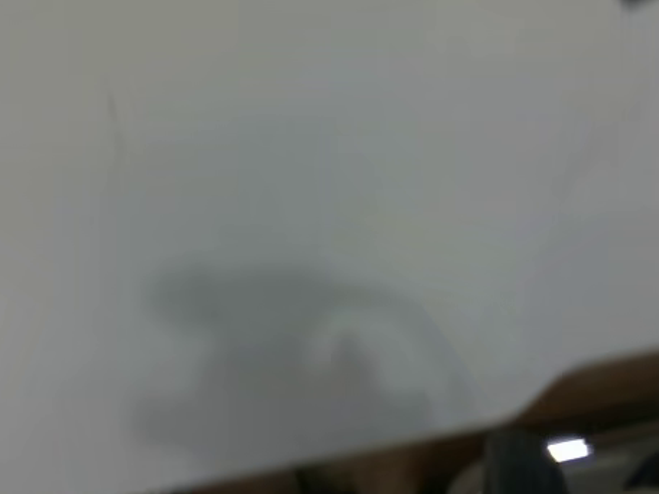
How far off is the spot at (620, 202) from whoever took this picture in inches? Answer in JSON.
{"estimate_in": 20.7}
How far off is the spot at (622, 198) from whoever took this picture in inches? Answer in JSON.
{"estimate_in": 20.7}
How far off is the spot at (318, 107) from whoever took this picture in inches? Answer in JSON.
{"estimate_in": 20.6}
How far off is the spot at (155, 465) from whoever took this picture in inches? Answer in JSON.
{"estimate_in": 20.1}
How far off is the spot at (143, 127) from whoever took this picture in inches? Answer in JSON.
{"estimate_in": 20.5}
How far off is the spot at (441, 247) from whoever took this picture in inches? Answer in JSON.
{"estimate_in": 20.5}
